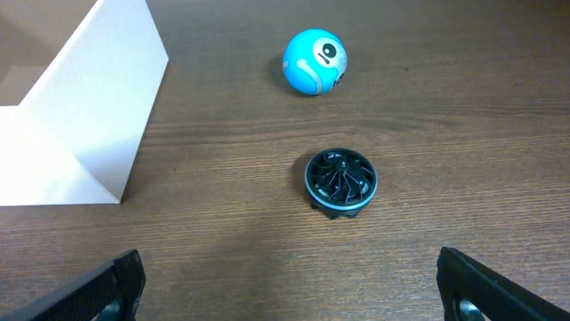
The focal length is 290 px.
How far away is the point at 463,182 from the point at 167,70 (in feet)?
1.034

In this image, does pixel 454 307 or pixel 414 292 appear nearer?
pixel 454 307

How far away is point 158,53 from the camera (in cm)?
30.6

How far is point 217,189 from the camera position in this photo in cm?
23.3

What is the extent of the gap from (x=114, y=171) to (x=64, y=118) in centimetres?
6.1

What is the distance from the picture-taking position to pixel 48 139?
160 mm

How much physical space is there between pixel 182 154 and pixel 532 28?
0.435 metres

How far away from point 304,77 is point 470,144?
0.157 metres

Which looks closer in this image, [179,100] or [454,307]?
[454,307]

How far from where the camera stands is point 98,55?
20.2 cm

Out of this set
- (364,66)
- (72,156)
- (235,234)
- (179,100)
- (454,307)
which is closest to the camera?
(454,307)

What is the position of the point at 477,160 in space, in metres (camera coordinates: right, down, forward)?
(0.162, 0.000, 0.243)

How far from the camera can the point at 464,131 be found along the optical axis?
0.858ft

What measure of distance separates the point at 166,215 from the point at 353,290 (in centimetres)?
14.5

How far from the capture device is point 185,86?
12.17 inches

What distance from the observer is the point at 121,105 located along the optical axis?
0.753 ft

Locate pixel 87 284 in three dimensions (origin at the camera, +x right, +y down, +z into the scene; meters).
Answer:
(-0.048, 0.030, 0.070)

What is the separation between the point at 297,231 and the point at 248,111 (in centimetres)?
13.1

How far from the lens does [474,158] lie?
0.800 feet

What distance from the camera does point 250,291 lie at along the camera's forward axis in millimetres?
188

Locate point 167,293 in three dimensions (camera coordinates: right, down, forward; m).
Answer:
(-0.077, 0.087, 0.188)

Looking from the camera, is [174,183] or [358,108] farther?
[358,108]

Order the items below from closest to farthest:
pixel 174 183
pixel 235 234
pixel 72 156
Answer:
pixel 72 156 → pixel 235 234 → pixel 174 183
